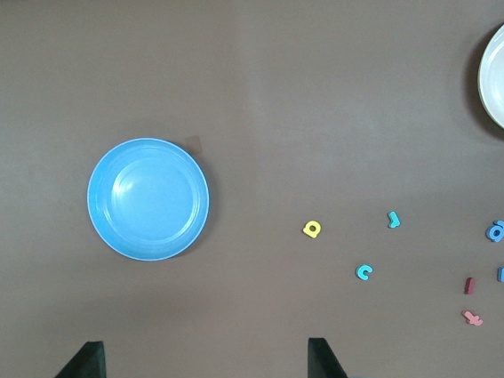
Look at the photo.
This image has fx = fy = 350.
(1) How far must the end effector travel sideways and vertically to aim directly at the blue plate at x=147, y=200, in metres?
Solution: Left: 0.129 m, then up: 0.054 m
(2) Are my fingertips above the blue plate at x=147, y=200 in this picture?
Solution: No
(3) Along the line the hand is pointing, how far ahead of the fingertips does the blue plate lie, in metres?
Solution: Approx. 0.417 m
